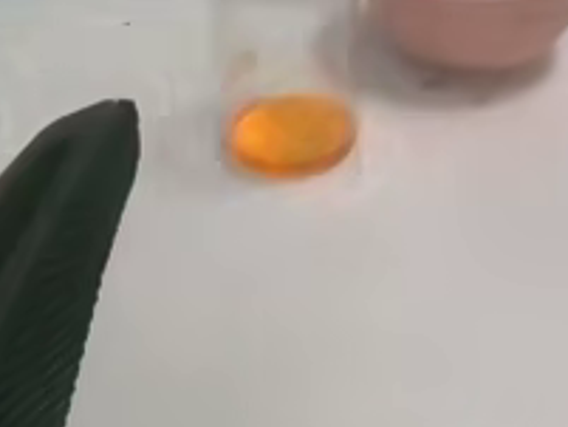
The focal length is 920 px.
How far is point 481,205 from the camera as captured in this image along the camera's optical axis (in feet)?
1.505

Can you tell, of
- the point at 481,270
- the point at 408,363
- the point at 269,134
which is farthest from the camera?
the point at 269,134

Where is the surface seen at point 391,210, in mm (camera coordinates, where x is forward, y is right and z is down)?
(459, 55, -1)

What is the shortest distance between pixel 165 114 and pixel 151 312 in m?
0.154

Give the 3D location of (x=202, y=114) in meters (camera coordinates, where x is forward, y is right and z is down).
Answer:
(0.531, -0.045, -0.056)

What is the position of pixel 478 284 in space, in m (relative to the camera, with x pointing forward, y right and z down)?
(0.417, 0.090, 0.033)

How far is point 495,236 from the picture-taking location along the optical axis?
0.439 m

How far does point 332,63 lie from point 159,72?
0.105m

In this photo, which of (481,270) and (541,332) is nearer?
(541,332)

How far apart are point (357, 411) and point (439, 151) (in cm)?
17.9

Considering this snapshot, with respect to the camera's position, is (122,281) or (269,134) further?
(269,134)

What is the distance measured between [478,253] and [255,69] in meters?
0.203

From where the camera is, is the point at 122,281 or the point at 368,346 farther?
the point at 122,281

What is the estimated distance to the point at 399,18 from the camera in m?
0.522

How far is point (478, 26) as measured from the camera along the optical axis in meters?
0.498

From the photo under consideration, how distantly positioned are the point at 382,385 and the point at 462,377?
33mm

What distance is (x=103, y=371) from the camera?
39.2 centimetres

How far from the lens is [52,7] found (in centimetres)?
63.8

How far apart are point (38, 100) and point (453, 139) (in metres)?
0.242

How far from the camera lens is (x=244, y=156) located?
0.492 metres

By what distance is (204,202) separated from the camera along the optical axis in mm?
473

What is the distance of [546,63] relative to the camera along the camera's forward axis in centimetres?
55.8

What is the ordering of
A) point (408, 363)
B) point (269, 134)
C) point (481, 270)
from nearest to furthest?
point (408, 363), point (481, 270), point (269, 134)
